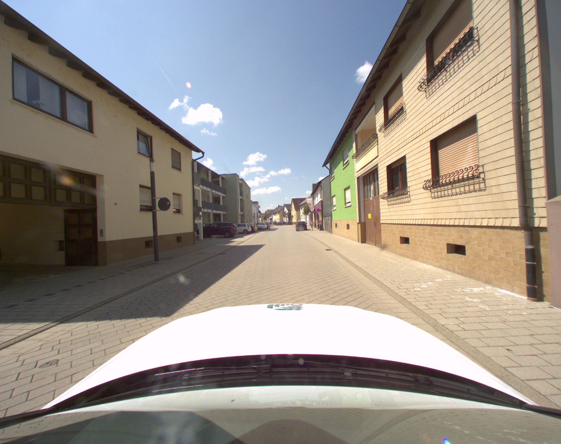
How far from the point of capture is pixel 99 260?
8.97 m

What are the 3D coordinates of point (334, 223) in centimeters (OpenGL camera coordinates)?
(514, -17, -2075)

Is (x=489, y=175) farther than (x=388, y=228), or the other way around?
(x=388, y=228)

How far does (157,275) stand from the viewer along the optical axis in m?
7.20

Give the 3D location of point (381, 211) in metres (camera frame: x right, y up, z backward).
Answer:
(4.50, 0.48, -9.78)

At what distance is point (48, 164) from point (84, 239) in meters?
3.21

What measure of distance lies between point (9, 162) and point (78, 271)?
4.00m

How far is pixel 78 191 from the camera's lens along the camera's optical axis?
8324 millimetres

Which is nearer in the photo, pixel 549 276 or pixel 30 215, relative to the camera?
pixel 549 276

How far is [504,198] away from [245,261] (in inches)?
304

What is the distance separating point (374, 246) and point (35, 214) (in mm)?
15628

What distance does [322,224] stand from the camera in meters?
29.1

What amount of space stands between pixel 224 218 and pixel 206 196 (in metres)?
5.95

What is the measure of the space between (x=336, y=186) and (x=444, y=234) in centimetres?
1409

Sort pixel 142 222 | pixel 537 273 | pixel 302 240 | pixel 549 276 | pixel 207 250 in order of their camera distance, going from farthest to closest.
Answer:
pixel 302 240 > pixel 207 250 > pixel 142 222 > pixel 537 273 > pixel 549 276

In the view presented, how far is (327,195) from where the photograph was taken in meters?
29.2

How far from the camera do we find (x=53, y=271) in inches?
322

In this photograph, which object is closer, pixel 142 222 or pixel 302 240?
pixel 142 222

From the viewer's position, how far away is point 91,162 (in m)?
8.48

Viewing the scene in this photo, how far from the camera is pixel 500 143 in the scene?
13.4 feet

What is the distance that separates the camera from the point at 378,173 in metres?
9.87

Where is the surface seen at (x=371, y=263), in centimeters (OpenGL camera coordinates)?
(305, -138, -735)

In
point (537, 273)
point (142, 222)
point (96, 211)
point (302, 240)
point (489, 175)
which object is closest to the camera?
point (537, 273)
